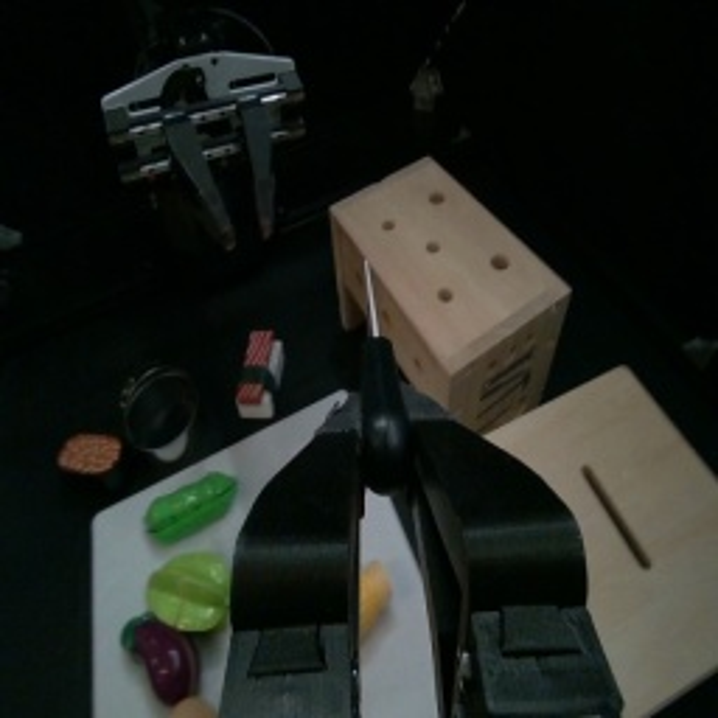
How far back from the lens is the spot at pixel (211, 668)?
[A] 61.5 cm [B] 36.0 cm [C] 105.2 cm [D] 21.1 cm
B
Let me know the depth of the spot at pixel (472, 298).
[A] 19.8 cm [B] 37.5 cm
B
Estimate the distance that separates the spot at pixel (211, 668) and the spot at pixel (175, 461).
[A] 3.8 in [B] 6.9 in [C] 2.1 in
B
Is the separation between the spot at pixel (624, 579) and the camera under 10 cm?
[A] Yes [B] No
B
